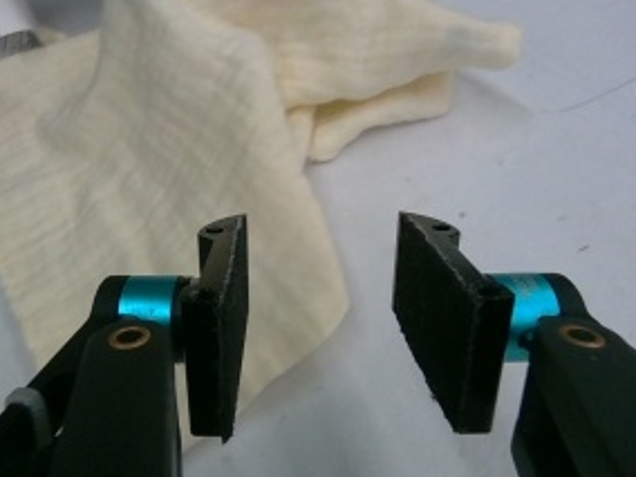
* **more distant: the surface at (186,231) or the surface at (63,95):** the surface at (63,95)
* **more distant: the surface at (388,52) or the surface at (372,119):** the surface at (372,119)
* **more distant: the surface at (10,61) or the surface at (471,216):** the surface at (10,61)
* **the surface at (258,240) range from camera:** 188 millimetres
